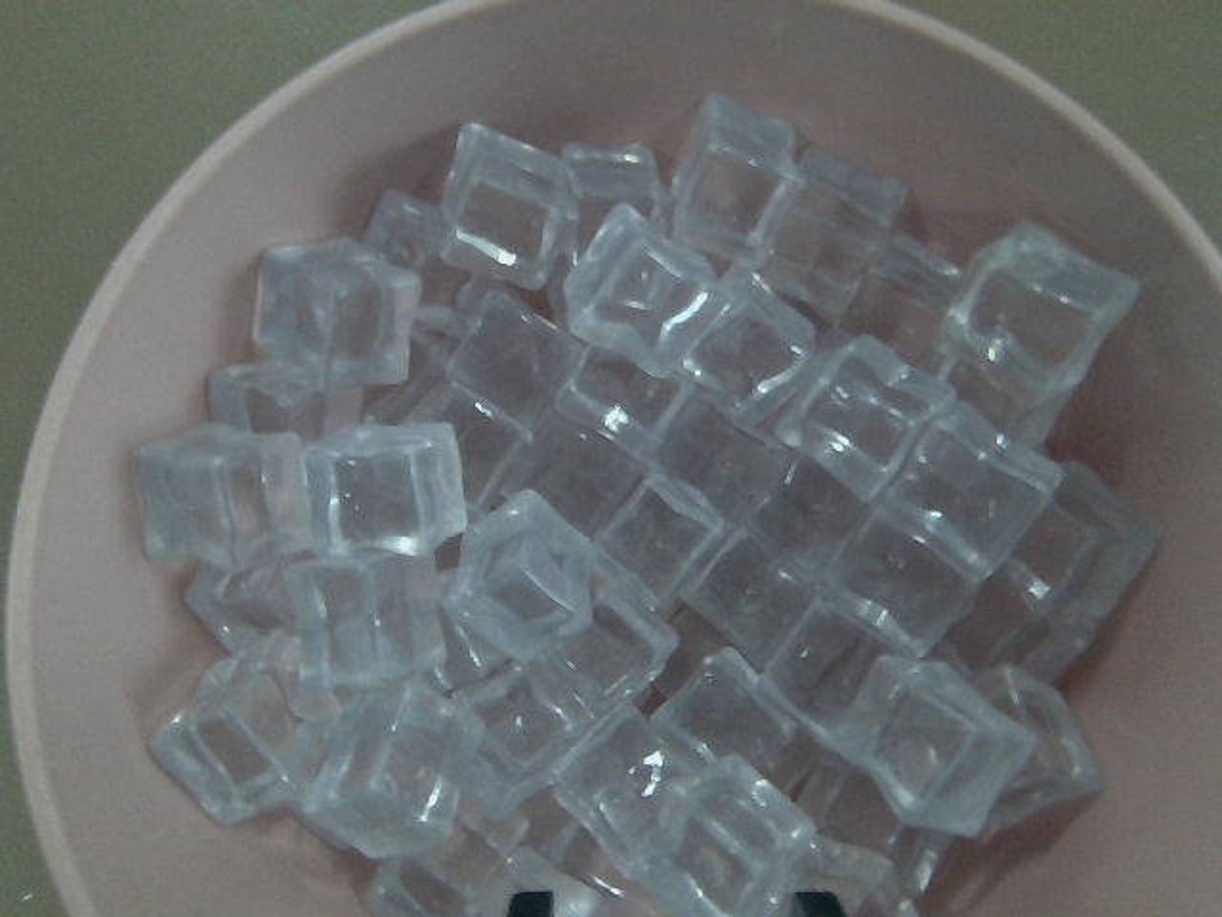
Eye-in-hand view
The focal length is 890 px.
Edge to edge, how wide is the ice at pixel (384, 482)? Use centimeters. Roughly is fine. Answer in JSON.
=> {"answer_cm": 3}
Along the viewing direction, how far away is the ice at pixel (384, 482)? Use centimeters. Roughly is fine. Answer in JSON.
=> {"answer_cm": 16}
